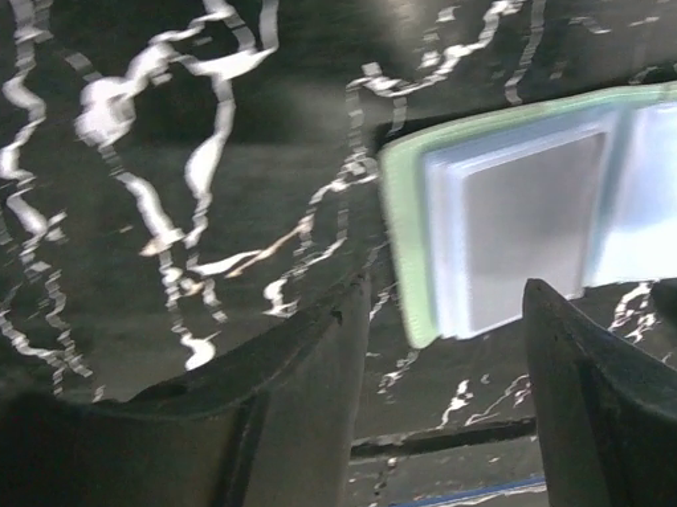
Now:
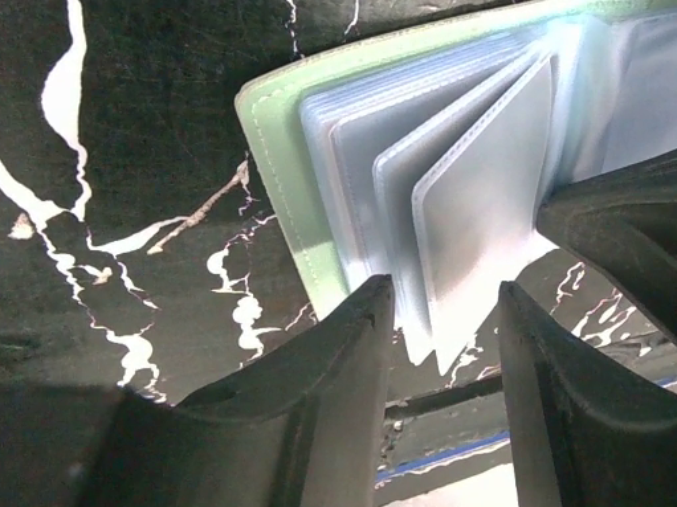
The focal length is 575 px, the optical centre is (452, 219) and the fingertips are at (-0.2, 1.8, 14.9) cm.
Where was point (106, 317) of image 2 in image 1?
[189, 321]
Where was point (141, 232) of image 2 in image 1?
[227, 259]
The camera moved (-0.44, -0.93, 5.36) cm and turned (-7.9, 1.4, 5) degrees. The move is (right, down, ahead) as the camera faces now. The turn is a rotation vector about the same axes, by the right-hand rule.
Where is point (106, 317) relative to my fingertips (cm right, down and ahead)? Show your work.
Match in image 1: (189, 321)
Lens distortion: small
Without the rotation = (189, 321) rotated by (7.9, -1.4, -5) degrees = (183, 264)
Parallax in x = 183 − 106 = 77 px
Pixels from centre = 183 − 452 = -269 px
Depth = (focal length × move right − pixels from centre × move ahead) ÷ parallax = (575 × (-0.44) − (-269) × 5.36) ÷ 77 = (-253 − (-1441.84)) ÷ 77 = 1188.84 ÷ 77 = 15.4 cm
Right of the camera = (x − centre x) × depth ÷ focal length = (106 − 452) × 15.4 ÷ 575 = -9.3 cm
Down from the camera = (y − centre y) × depth ÷ focal length = (317 − 219) × 15.4 ÷ 575 = 2.6 cm
From the fingertips = (right, down, depth) − fingertips = (-9.3, 2.6, 15.4) − (-0.2, 1.8, 14.9) = (-9.1, 0.8, 0.5) cm
Between the fingers? no
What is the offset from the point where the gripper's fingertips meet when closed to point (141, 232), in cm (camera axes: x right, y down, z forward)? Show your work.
Match in image 1: (227, 259)
Lens distortion: small
Without the rotation = (227, 259) rotated by (7.9, -1.4, -5) degrees = (212, 200)
Parallax in x = 212 − 141 = 71 px
Pixels from centre = 212 − 452 = -240 px
Depth = (focal length × move right − pixels from centre × move ahead) ÷ parallax = (575 × (-0.44) − (-240) × 5.36) ÷ 71 = (-253 − (-1286.4)) ÷ 71 = 1033.4 ÷ 71 = 14.6 cm
Right of the camera = (x − centre x) × depth ÷ focal length = (141 − 452) × 14.6 ÷ 575 = -7.9 cm
Down from the camera = (y − centre y) × depth ÷ focal length = (232 − 219) × 14.6 ÷ 575 = 0.3 cm
From the fingertips = (right, down, depth) − fingertips = (-7.9, 0.3, 14.6) − (-0.2, 1.8, 14.9) = (-7.7, -1.5, -0.3) cm
Between the fingers? no
